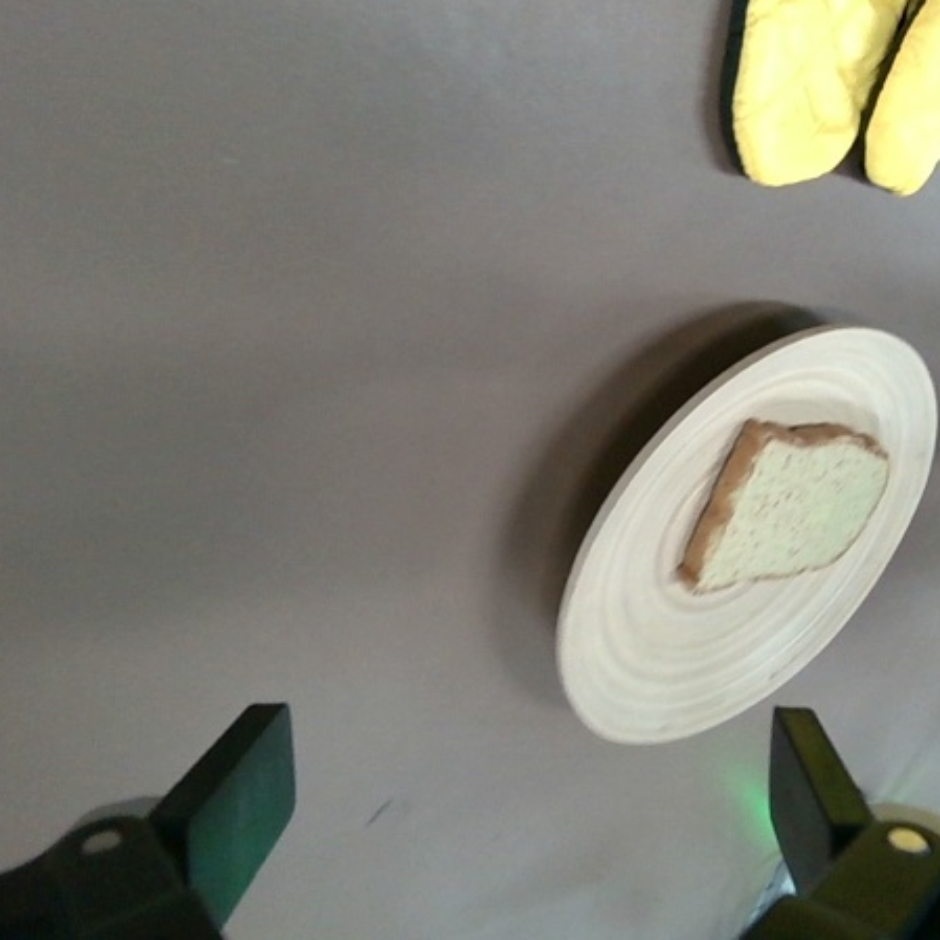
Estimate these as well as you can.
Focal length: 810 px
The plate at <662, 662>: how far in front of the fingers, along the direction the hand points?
The plate at <662, 662>: 0.354 meters.
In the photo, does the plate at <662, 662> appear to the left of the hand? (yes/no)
no
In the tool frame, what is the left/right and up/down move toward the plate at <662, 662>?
It's 0.062 meters to the right and 0.109 meters down in the gripper's frame.
